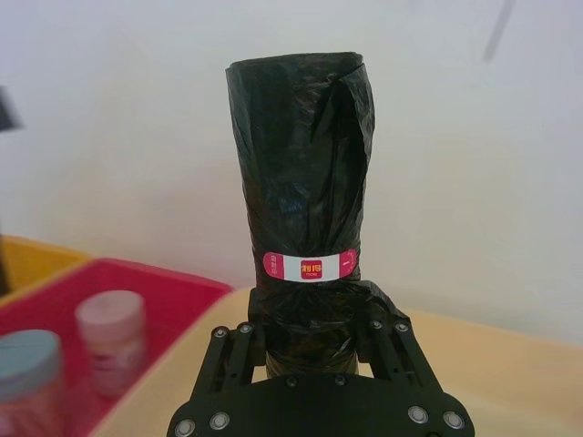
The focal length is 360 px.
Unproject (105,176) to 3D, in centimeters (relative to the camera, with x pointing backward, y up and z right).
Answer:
(-47.8, 5.6, -25.0)

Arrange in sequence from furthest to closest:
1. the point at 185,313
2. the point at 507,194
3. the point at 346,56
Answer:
1. the point at 185,313
2. the point at 507,194
3. the point at 346,56

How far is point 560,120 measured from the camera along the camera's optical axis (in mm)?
322

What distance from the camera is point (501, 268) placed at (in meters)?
0.373

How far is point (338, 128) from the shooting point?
109mm

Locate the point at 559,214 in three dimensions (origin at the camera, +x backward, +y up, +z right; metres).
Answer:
(-0.344, 0.003, 0.259)

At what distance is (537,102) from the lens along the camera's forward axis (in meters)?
0.323

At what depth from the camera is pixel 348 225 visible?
12.6 cm

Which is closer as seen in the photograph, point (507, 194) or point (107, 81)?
point (507, 194)

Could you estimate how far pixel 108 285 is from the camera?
416mm

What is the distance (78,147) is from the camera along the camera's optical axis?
476 mm

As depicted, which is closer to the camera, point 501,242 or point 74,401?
point 74,401

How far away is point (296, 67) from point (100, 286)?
40.6cm

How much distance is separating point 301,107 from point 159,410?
0.253m

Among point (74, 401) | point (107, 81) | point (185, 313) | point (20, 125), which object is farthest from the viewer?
point (20, 125)

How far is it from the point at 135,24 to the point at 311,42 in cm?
20.9

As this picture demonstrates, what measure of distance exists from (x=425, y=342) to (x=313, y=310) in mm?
250

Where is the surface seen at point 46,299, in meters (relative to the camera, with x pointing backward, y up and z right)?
(-0.354, -0.081, -0.245)

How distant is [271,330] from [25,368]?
0.202 meters

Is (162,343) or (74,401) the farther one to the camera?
(162,343)

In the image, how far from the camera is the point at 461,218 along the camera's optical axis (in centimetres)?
37.1

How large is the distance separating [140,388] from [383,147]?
302 millimetres

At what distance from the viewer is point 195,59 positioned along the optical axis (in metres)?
0.399
